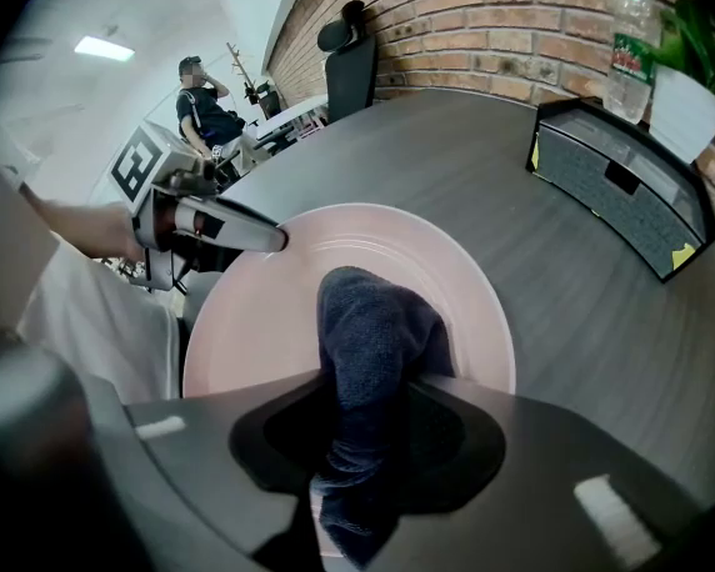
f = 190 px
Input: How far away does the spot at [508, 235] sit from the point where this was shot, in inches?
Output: 5.1in
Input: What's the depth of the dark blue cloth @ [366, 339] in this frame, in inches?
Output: 3.6in
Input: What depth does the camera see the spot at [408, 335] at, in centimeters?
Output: 9.7cm
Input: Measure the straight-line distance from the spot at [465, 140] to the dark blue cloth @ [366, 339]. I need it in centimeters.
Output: 31.4cm
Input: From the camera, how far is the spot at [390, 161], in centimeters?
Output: 23.6cm
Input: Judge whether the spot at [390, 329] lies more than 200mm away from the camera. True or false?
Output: false
